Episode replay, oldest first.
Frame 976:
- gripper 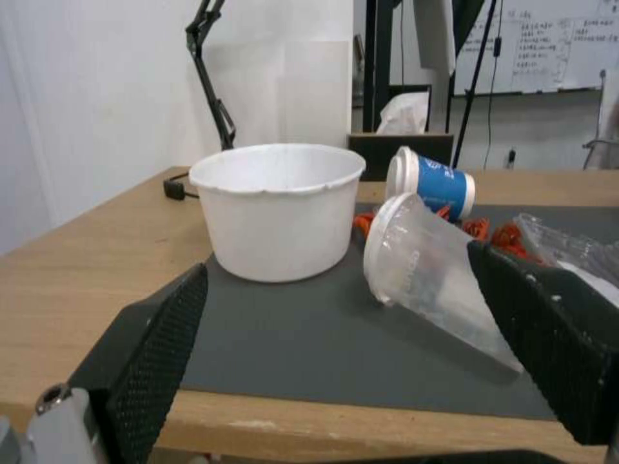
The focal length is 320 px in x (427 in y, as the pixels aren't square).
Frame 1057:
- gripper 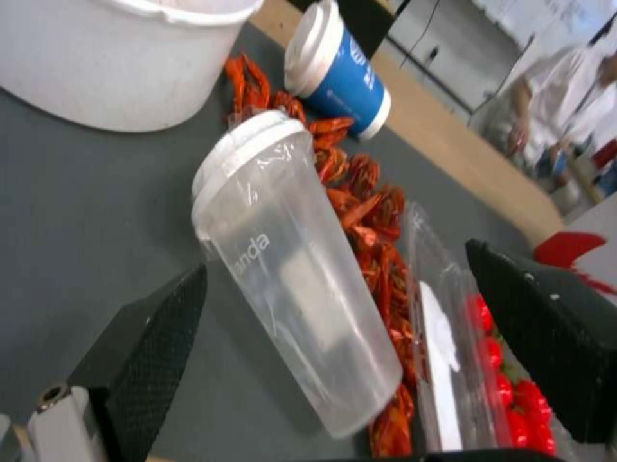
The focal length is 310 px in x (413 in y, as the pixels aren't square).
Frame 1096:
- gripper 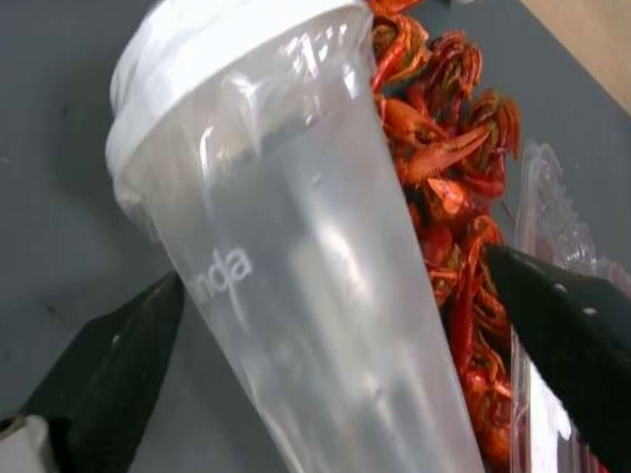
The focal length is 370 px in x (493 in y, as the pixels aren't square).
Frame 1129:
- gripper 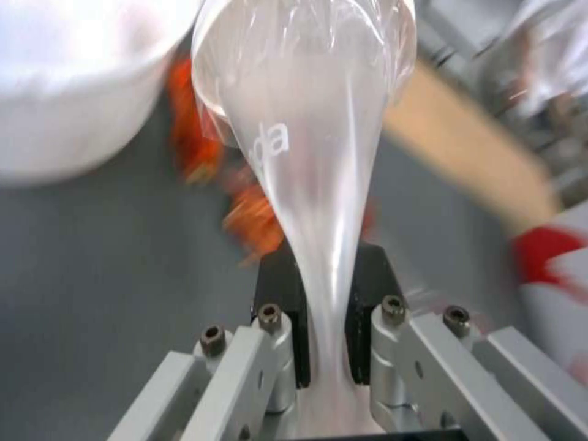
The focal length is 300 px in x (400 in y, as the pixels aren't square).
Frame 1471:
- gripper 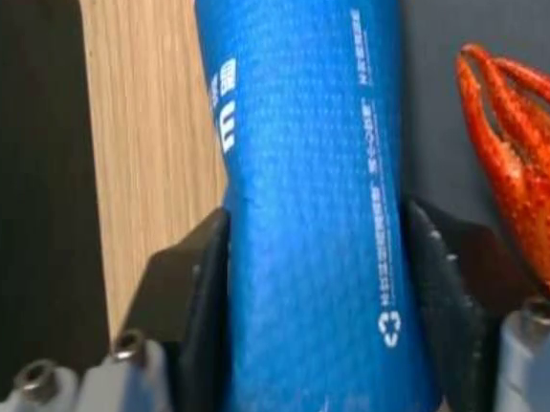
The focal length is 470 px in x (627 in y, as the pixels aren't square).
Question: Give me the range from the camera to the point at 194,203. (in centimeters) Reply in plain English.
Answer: The camera depth at the point at 194,203 is 25.8cm.

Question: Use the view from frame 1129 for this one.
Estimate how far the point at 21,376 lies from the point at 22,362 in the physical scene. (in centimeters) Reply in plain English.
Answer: The 3D distance between the point at 22,362 and the point at 21,376 comes to 0.5cm.

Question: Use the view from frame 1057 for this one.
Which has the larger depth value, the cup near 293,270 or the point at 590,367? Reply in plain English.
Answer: Out of the cup near 293,270 and the point at 590,367, the one further from the camera is the cup near 293,270.

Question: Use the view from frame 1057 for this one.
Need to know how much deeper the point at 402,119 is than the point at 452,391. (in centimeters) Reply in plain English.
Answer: Behind the point at 452,391, at a greater camera distance, sits the point at 402,119, by 27.7cm.

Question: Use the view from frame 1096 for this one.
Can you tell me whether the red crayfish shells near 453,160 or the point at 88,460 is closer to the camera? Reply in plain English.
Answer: The nearer to the camera, of the red crayfish shells near 453,160 and the point at 88,460, is the point at 88,460.

